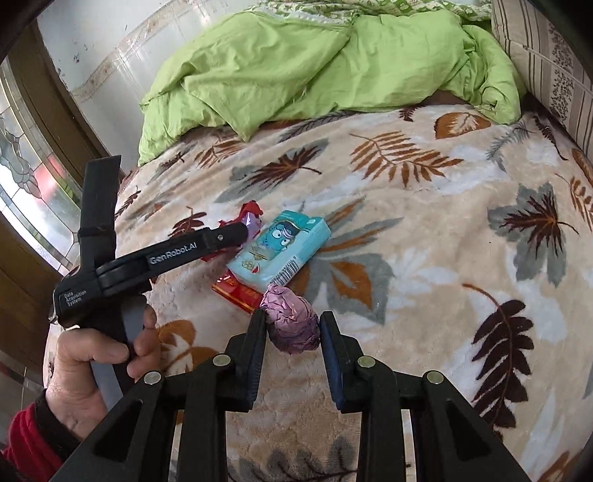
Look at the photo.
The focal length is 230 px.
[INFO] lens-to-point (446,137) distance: 28 centimetres
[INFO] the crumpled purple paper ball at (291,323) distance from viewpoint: 11 centimetres
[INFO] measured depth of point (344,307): 17 centimetres
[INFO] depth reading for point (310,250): 18 centimetres
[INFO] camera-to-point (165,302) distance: 23 centimetres
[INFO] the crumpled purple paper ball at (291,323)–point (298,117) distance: 45 centimetres
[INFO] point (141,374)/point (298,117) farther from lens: point (298,117)
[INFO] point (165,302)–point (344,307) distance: 19 centimetres
